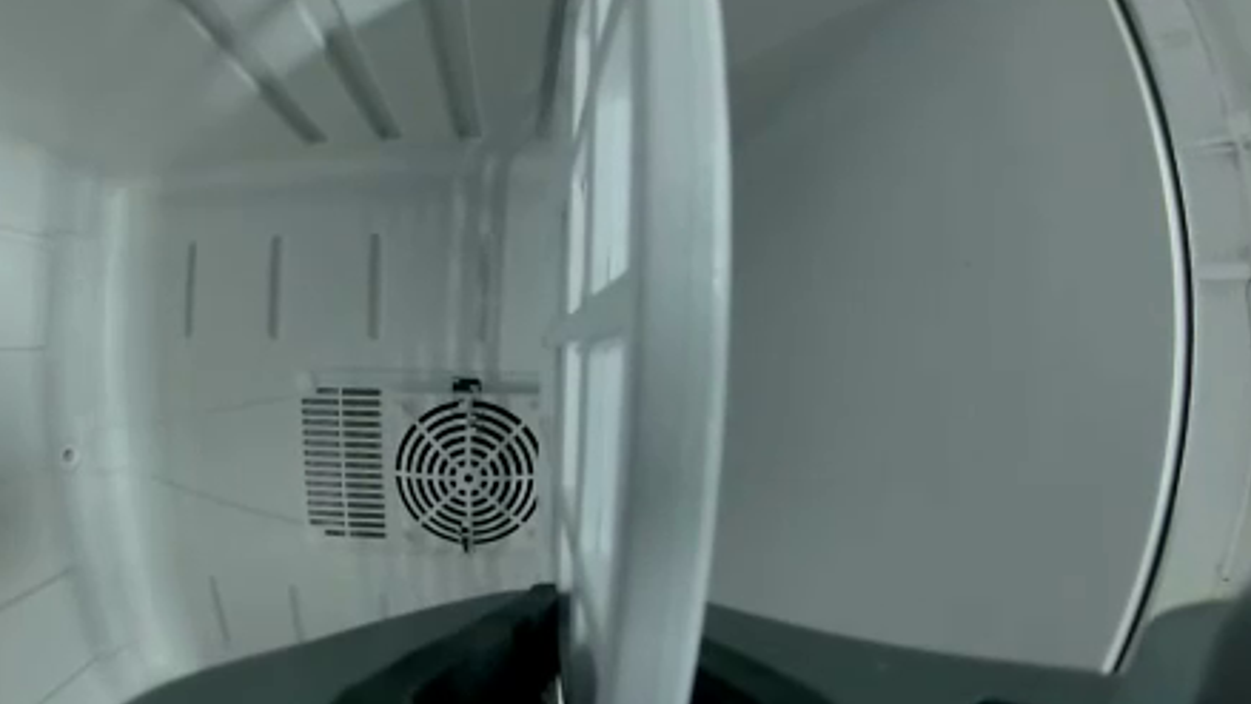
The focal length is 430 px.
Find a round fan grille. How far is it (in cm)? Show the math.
Location: (468, 468)
Edges: (408, 428), (532, 516)
Size in pixels = √((532 − 408)² + (516 − 428)²) = 152 px
Physical size ≈ 8.3 cm
Distance = focal length × physical size ÷ size in pixels = 430 × 8.3 ÷ 152 = 23.5 cm
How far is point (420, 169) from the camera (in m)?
0.22
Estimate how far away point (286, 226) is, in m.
0.22
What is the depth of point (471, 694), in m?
0.07
